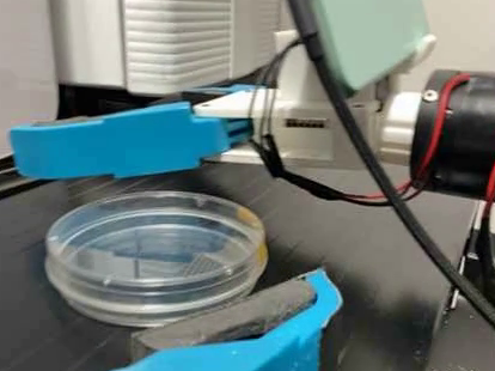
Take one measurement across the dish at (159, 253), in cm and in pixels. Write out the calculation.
Physical size ≈ 8.7 cm
Opposite edges: (46, 259), (267, 259)
Size in pixels = 267 - 46 = 221 px
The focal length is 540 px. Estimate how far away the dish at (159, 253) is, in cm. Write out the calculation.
Distance from the camera = focal length × physical size / size in pixels = 540 × 8.7 / 221 = 21.3 cm
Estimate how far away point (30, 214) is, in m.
0.29
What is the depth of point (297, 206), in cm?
32.2
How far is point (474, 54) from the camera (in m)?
0.62
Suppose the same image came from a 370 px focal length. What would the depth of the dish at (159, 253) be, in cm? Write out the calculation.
Distance from the camera = focal length × physical size / size in pixels = 370 × 8.7 / 221 = 14.6 cm
